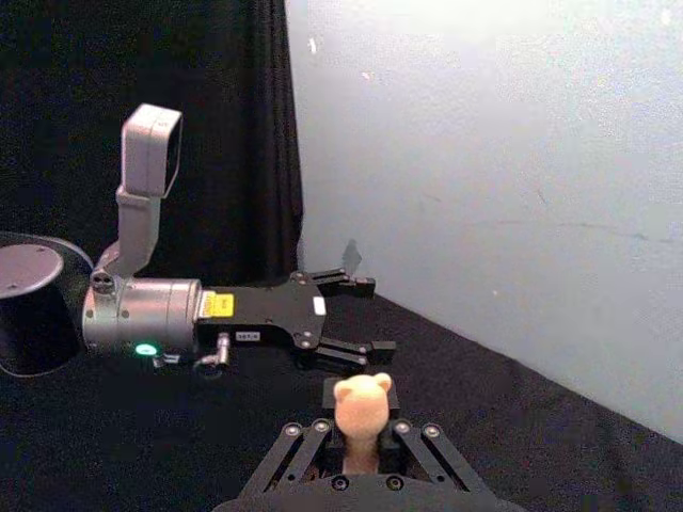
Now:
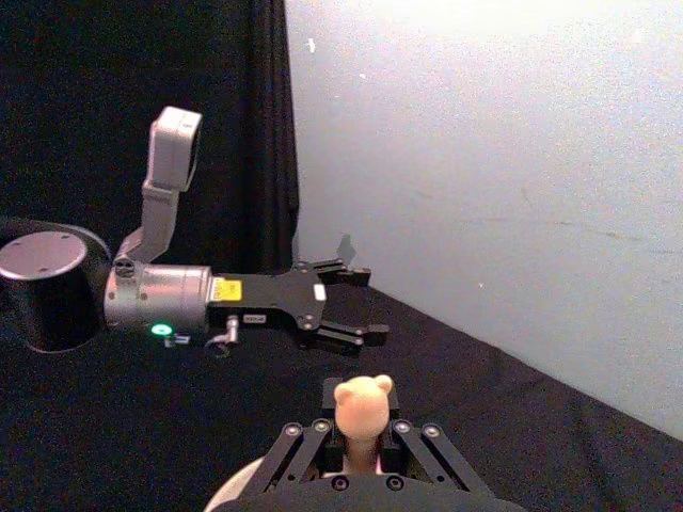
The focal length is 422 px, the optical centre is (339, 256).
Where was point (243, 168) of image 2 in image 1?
[245, 173]
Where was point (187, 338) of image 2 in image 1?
[176, 357]
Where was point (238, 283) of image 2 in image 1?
[230, 297]
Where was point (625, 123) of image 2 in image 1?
[652, 115]
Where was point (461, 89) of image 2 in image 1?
[469, 84]
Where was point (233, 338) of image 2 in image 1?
[223, 358]
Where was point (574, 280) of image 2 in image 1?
[596, 286]
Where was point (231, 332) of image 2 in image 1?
[221, 351]
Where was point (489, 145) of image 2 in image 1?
[500, 143]
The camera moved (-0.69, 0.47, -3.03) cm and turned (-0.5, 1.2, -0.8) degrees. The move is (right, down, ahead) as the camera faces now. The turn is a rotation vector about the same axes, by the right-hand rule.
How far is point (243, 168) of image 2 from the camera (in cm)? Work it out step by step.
In image 1: (245, 173)
Lens distortion: small
Corrected for the turn = (245, 173) rotated by (0.5, -1.2, 0.8) degrees = (237, 167)
Shift in x = 237 - 243 = -6 px, too small to triangulate
Depth by eye: about 99.3 cm
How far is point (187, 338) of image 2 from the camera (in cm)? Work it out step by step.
In image 1: (176, 357)
Lens distortion: small
Corrected for the turn = (176, 357) rotated by (0.5, -1.2, 0.8) degrees = (165, 352)
Shift in x = 165 - 187 = -22 px
Pixels from centre = 165 - 339 = -174 px
Depth = (focal length * move right - pixels from centre * move ahead) / shift = (422 * (-0.69) - (-174) * (-3.03)) / (-22) = (-291.18 - 527.22) / (-22) = -818.4 / (-22) = 37.2 cm
